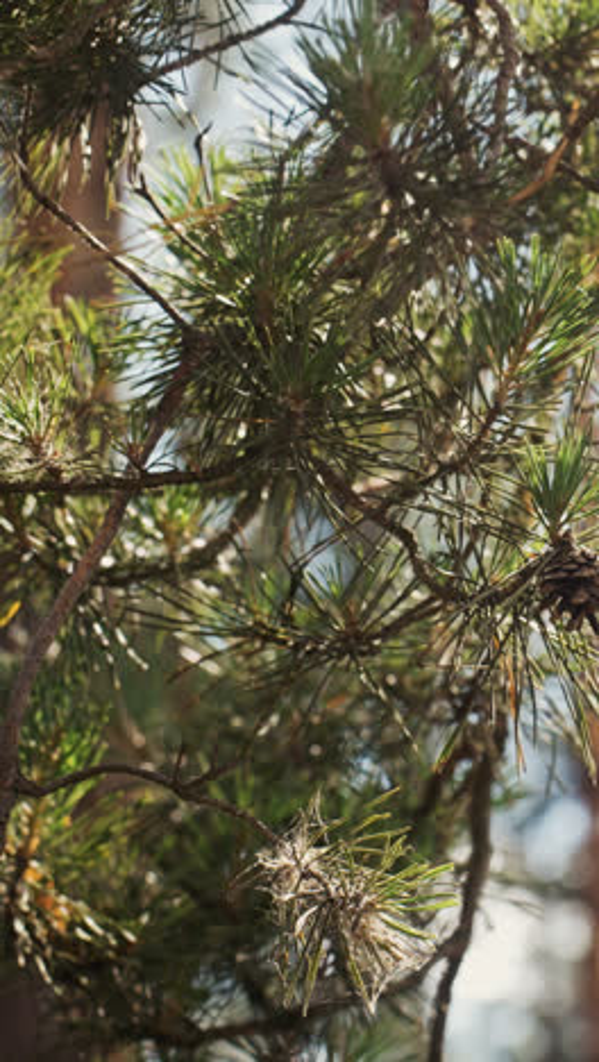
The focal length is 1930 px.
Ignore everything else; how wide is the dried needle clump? It measures about 8.1 centimetres.
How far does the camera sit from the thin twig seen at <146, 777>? Approximately 89.5 centimetres.
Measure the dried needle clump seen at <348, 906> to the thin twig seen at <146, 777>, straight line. 11.2 centimetres
